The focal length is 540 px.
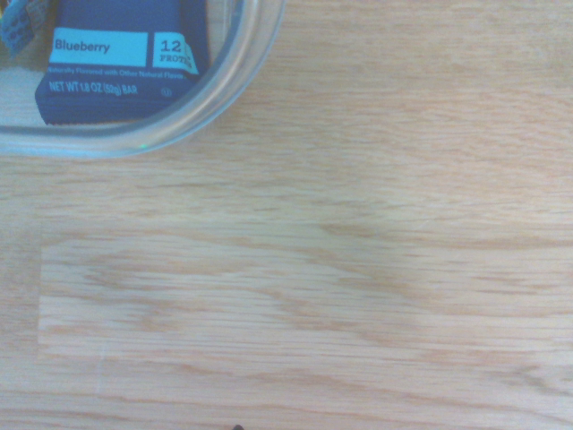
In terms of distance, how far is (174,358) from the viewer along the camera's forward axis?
0.225 m

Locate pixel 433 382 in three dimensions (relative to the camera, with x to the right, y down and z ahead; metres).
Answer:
(0.059, 0.070, 0.223)

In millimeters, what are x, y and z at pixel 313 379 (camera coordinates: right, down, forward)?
(11, 70, 224)

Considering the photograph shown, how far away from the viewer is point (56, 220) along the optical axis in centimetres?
22.5

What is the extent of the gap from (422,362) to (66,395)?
5.77 inches

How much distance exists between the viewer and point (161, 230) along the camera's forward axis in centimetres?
22.4

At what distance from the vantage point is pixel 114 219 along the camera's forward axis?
22.4 centimetres

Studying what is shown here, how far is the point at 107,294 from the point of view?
22.5 cm

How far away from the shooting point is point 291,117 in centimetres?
22.2

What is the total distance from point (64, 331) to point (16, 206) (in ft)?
0.182

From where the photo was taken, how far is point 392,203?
0.222m

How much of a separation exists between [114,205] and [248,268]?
61mm

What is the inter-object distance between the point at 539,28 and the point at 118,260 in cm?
19.6

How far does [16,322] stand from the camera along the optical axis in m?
0.226

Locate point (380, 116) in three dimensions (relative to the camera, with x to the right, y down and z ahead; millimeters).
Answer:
(38, -38, 222)

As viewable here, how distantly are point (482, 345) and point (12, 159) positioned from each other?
20.6 cm

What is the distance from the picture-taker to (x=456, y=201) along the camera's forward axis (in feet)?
0.727

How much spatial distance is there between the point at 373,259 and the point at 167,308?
87mm
